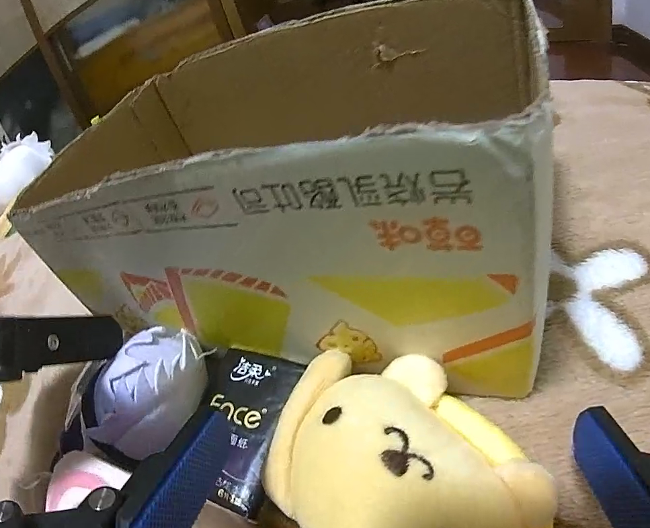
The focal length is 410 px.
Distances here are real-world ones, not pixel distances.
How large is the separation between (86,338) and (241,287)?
76 mm

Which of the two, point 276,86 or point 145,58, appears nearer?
point 276,86

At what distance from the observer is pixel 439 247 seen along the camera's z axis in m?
0.092

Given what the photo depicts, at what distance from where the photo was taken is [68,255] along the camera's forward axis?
17.1cm

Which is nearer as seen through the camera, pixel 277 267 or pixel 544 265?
pixel 544 265

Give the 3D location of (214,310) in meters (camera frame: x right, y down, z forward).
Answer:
(-0.043, 0.017, 0.156)

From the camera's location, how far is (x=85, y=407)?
0.143 metres

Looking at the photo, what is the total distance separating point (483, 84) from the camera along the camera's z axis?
7.36 inches

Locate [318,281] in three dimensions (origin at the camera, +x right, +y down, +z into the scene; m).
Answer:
(-0.002, 0.005, 0.118)

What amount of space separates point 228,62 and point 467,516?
0.255 meters

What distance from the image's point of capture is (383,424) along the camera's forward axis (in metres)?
0.104

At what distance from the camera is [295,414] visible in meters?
0.121

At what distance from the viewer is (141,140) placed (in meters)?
0.258

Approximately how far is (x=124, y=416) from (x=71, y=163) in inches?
6.24

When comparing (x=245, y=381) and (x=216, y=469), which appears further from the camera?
(x=245, y=381)

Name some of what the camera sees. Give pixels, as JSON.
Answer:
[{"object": "pink-swirl plush", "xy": [82, 490]}]

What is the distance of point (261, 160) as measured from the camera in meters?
0.089
